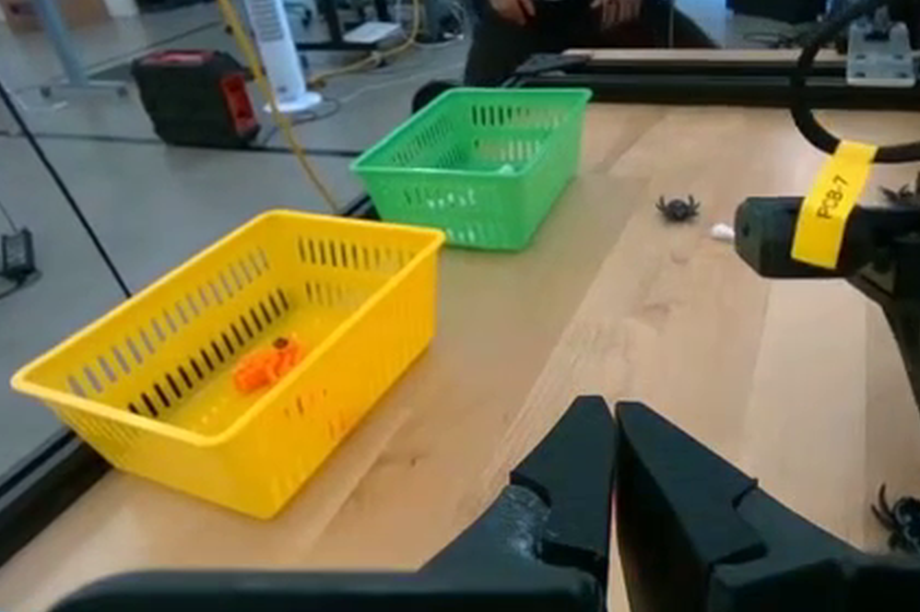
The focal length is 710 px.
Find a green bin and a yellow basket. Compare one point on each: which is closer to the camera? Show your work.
Green bin: at (505, 149), depth: about 52.9 cm
Yellow basket: at (317, 278), depth: about 37.5 cm
Compare the depths: 37.5 < 52.9
Closer: yellow basket
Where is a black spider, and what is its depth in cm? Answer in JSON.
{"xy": [918, 525], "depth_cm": 23.4}
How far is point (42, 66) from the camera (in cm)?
425.3
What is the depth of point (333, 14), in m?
3.802
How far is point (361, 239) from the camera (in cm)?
35.1
